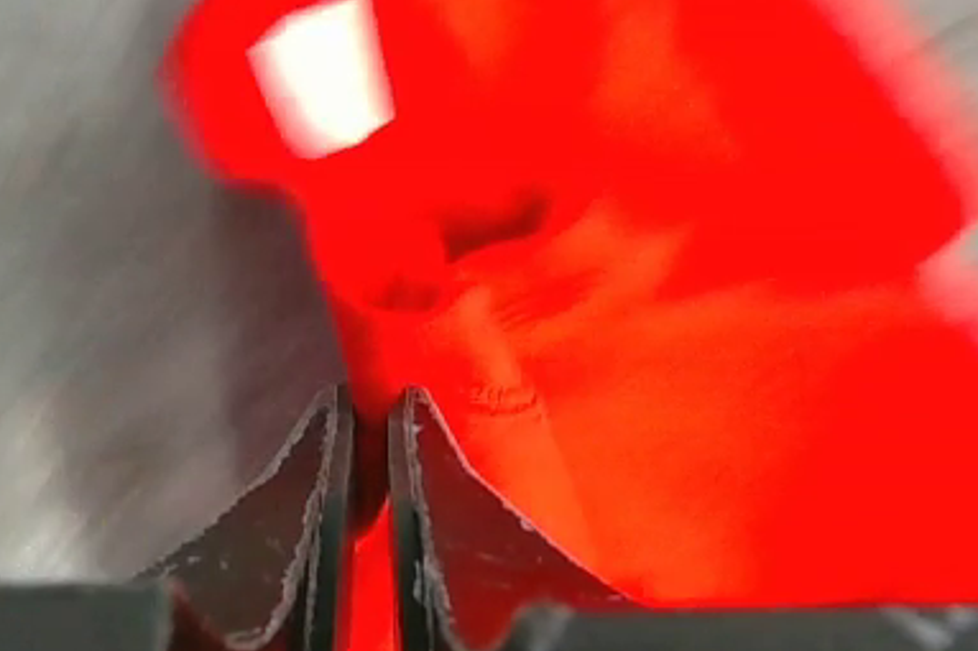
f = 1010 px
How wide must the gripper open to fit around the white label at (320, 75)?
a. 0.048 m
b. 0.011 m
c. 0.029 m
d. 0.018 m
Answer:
c
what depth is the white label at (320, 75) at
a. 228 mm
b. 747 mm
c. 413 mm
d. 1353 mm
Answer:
a
